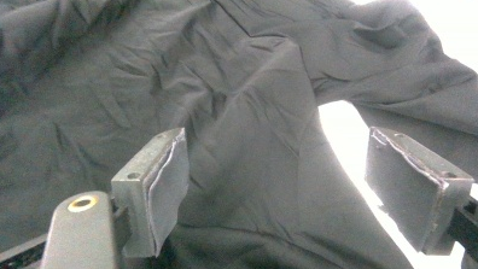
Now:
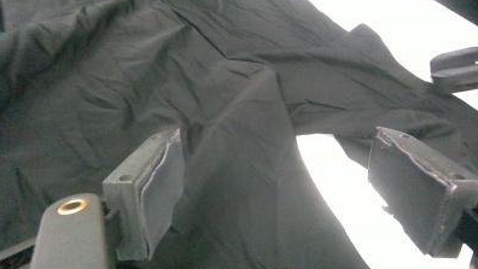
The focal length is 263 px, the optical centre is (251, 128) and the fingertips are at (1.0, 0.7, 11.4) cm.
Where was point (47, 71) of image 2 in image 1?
[84, 38]
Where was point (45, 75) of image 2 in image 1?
[81, 42]
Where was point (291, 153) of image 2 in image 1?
[313, 124]
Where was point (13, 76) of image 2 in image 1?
[55, 38]
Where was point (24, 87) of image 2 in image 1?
[64, 51]
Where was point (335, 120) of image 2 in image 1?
[355, 89]
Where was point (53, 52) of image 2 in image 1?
[90, 19]
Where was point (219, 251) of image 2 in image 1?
[241, 211]
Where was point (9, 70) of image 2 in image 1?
[51, 33]
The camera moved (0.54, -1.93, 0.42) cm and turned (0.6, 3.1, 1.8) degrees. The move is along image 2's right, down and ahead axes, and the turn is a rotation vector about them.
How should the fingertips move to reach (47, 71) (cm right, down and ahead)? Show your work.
In image 1: (84, 38)
Lens distortion: small
Corrected for the turn = (84, 38) rotated by (-0.6, -3.1, -1.8) degrees = (61, 43)
Disparity in y = 43 - 71 = -28 px
Pixels from centre = 43 - 128 = -85 px
Depth = (focal length * move down - pixels from centre * move ahead) / disparity = (263 * (-1.93) - (-85) * 0.42) / (-28) = (-507.59 - (-35.7)) / (-28) = -471.89 / (-28) = 16.9 cm
Right of the camera = (x - centre x) * depth / focal length = (47 - 251) * 16.9 / 263 = -13.1 cm
Down from the camera = (y - centre y) * depth / focal length = (71 - 128) * 16.9 / 263 = -3.7 cm
Offset = (right, down, depth) - fingertips = (-13.1, -3.7, 16.9) - (1.0, 0.7, 11.4) = (-14.1, -4.4, 5.5) cm
Between the fingers? no
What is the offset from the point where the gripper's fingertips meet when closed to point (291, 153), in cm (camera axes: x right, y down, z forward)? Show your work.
In image 1: (313, 124)
Lens distortion: small
Corrected for the turn = (313, 124) rotated by (-0.6, -3.1, -1.8) degrees = (298, 125)
Disparity in y = 125 - 153 = -28 px
Pixels from centre = 125 - 128 = -3 px
Depth = (focal length * move down - pixels from centre * move ahead) / disparity = (263 * (-1.93) - (-3) * 0.42) / (-28) = (-507.59 - (-1.26)) / (-28) = -506.33 / (-28) = 18.1 cm
Right of the camera = (x - centre x) * depth / focal length = (291 - 251) * 18.1 / 263 = 2.8 cm
Down from the camera = (y - centre y) * depth / focal length = (153 - 128) * 18.1 / 263 = 1.7 cm
Offset = (right, down, depth) - fingertips = (2.8, 1.7, 18.1) - (1.0, 0.7, 11.4) = (1.8, 1.0, 6.7) cm
Between the fingers? no
